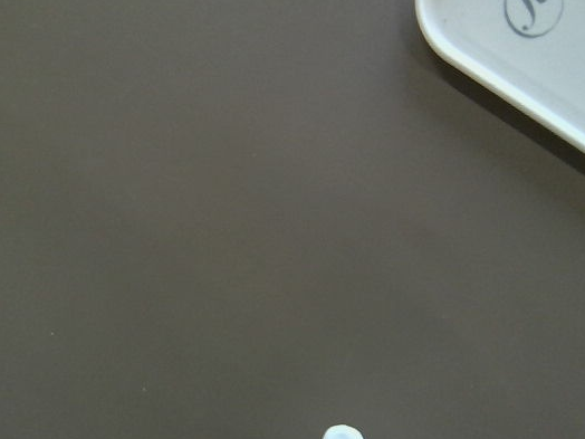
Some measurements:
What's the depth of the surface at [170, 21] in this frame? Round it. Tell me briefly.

Looks like 27 cm.

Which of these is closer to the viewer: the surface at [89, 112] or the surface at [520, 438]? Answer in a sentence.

Pretty sure it's the surface at [520, 438].

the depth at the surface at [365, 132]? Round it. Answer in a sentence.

The surface at [365, 132] sits about 25 cm away.

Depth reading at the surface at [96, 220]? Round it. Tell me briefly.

Looks like 28 cm.

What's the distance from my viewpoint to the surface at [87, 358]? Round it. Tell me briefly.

28 cm.

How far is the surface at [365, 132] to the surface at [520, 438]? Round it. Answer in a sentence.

I'd say 16 cm.

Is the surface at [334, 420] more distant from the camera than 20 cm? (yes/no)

Yes.

